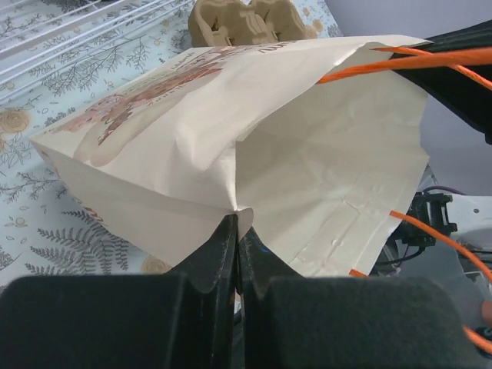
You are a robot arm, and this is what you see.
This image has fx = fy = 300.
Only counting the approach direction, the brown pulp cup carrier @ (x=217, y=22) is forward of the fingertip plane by 0.41 meters.
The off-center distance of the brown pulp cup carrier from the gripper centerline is 0.04 meters to the left.
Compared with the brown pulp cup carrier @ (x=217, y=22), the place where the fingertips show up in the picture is lower.
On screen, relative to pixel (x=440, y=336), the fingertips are higher.
